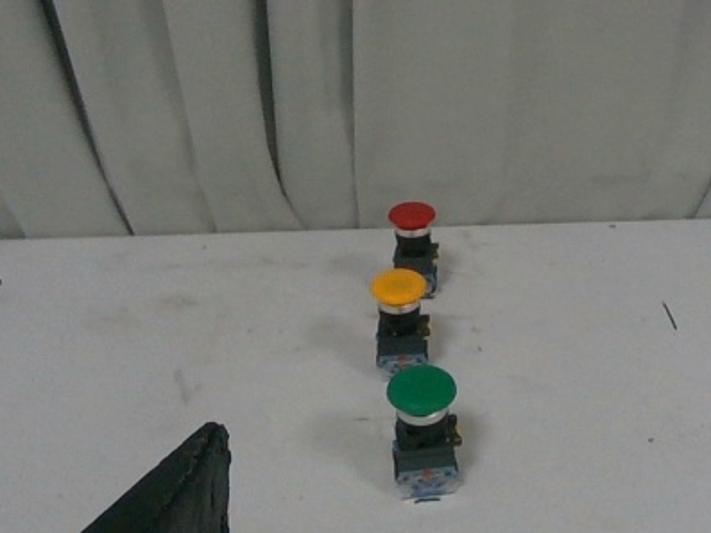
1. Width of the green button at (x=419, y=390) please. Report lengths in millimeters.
37 millimeters
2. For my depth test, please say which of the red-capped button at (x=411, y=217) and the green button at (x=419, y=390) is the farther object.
the red-capped button
